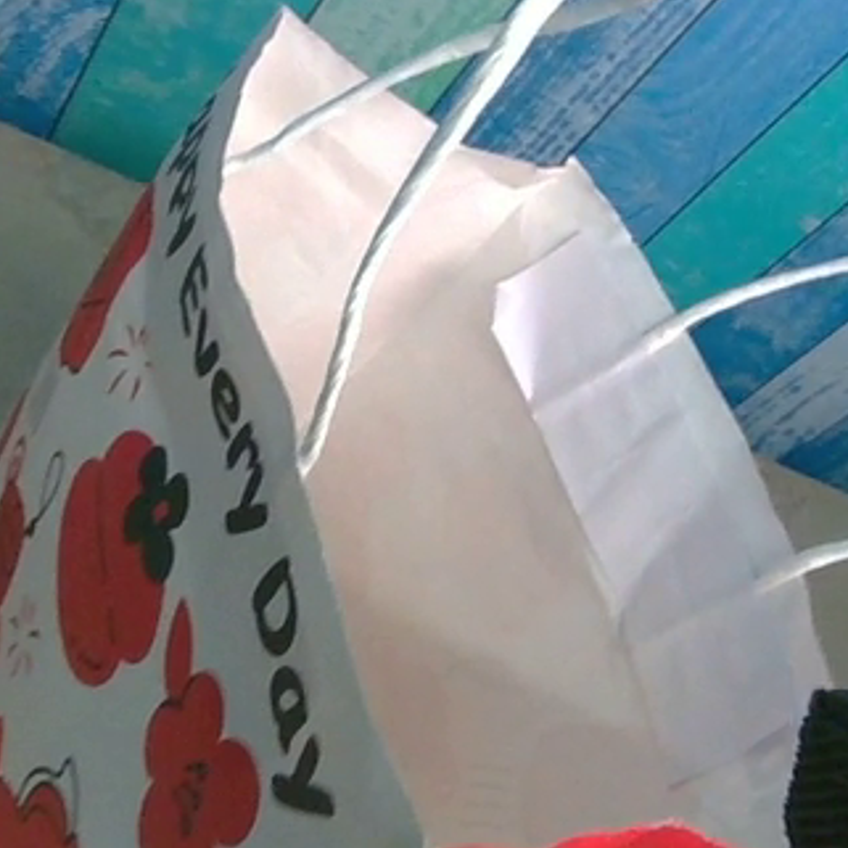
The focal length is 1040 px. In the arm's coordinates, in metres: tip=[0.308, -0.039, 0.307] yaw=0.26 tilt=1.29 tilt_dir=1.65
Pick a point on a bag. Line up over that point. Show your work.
Bag: at (202, 664)
Where the gripper would land: below the picture
Offset right in the picture ~ 0.025 m
Offset up in the picture ~ 0.055 m
Picture right, in the arm's axes = (cos(yaw), sin(yaw)) = (cos(0.26), sin(0.26)) = (0.966, 0.257)
Picture up, in the arm's axes = (-sin(yaw), cos(yaw)) = (-0.257, 0.966)
Move = offset right * picture right + offset up * picture up = 0.025 * (0.966, 0.257) + 0.055 * (-0.257, 0.966) = (0.010, 0.060) m
Target = tip + move = (0.308, -0.039) + (0.010, 0.060) = (0.318, 0.021) m
Length of the move = sqrt(0.010**2 + 0.060**2) = 0.061 m
Lined up before moving (within 0.02 m)? 0.061 >= 0.02, so no
